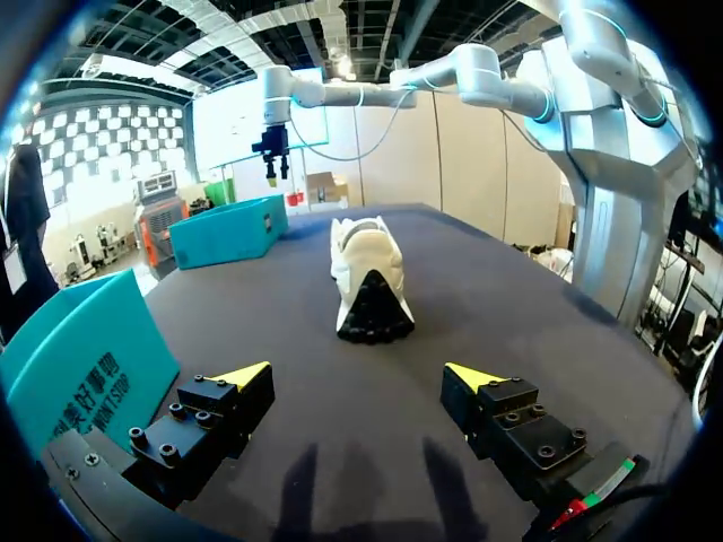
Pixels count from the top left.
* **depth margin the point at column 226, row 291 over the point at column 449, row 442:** 28.3 cm
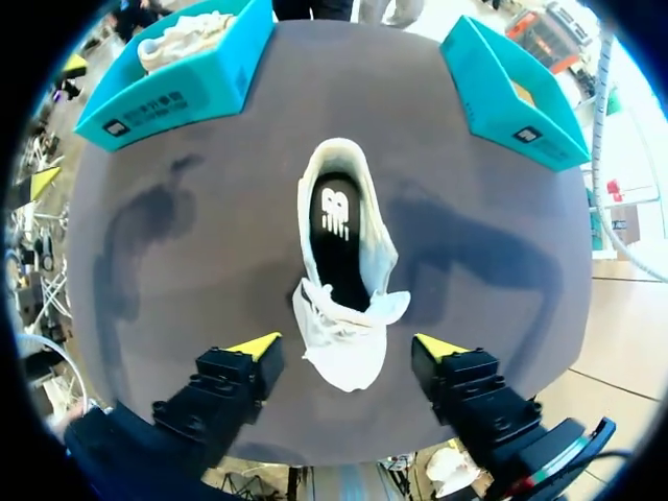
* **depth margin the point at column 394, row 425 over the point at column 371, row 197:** 9.5 cm
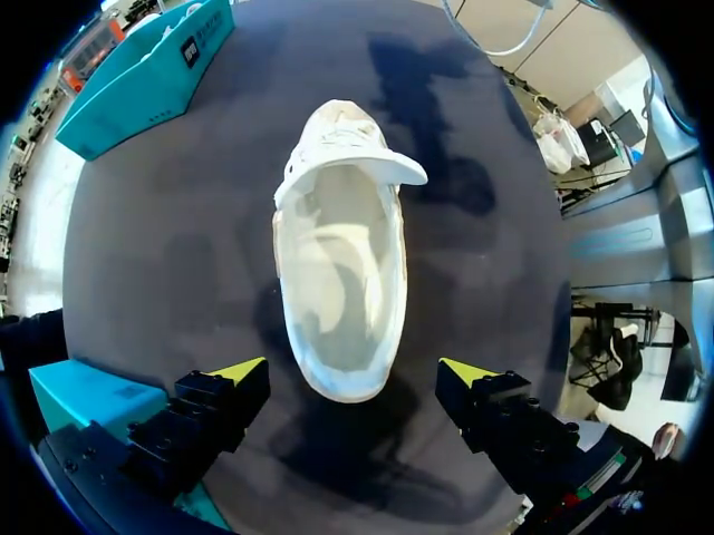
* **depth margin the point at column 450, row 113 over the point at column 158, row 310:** 7.4 cm
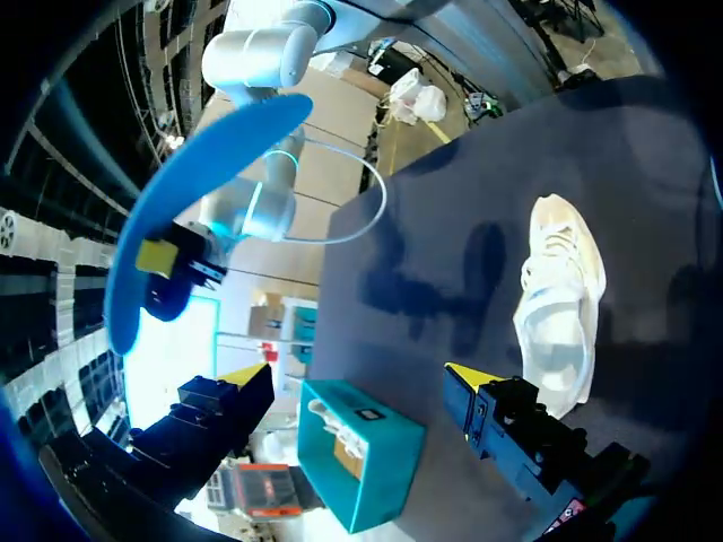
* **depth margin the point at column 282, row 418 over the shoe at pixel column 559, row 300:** 215.5 cm
